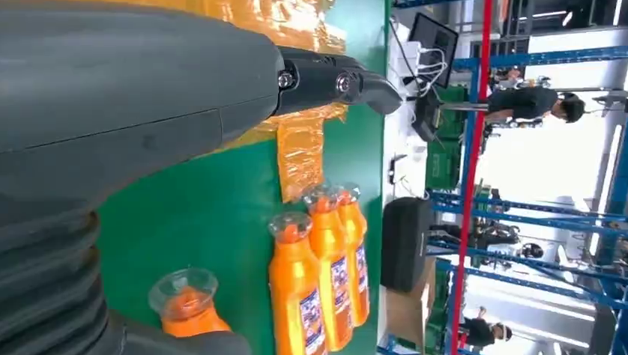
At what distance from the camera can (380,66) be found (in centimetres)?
79.8

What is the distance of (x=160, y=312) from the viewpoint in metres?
0.30

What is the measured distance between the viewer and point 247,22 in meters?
0.39

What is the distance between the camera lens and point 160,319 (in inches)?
12.77

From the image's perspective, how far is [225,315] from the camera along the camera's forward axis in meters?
0.41

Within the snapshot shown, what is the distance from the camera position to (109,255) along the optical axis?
10.90 inches

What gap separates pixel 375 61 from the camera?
0.76m

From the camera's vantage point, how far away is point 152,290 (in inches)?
12.37

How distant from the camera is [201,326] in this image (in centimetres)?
31.4
